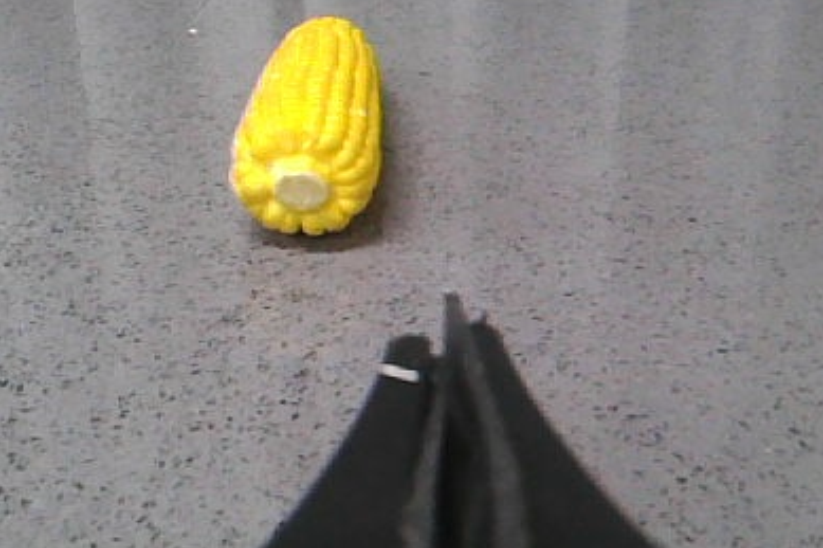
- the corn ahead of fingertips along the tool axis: 21.7 centimetres
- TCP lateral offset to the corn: 4.5 centimetres to the left
